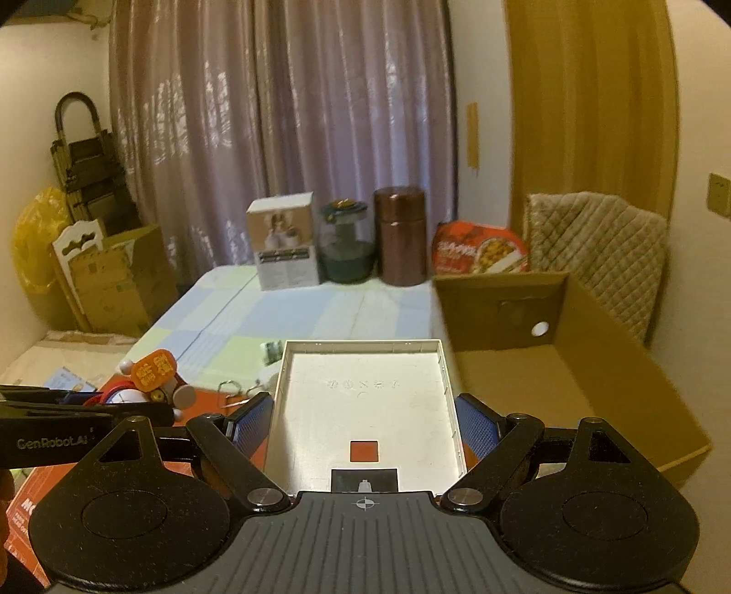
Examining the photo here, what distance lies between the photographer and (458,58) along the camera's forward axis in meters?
1.02

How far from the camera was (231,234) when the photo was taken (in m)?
1.70

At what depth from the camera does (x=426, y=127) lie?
1357mm

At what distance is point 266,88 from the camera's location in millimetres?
1241

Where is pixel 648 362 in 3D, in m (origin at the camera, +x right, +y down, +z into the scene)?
(0.293, 0.046, 0.261)

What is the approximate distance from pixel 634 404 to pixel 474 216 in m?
0.97

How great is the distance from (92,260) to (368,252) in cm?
114.9

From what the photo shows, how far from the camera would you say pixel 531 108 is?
0.57 metres

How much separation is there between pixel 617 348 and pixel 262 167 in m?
1.58

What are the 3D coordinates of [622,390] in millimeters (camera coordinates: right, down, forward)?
(299, 85, 307)

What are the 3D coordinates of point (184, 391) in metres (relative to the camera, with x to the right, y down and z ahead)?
(-0.108, 0.045, 0.183)

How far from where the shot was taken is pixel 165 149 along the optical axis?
4.815 ft

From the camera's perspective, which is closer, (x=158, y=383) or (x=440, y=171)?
(x=158, y=383)

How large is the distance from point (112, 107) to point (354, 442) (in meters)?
2.33

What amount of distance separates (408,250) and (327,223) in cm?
17.2

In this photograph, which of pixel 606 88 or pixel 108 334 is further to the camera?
pixel 108 334

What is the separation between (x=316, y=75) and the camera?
1.26 m

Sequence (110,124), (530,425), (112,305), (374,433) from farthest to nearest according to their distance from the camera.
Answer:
1. (110,124)
2. (112,305)
3. (374,433)
4. (530,425)

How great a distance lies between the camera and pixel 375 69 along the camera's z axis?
120.4 cm

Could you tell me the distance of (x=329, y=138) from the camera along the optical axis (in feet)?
4.64

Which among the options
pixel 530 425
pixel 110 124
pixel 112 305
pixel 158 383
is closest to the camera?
pixel 530 425

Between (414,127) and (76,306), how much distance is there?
171.6cm

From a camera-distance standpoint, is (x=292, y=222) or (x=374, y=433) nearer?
(x=374, y=433)
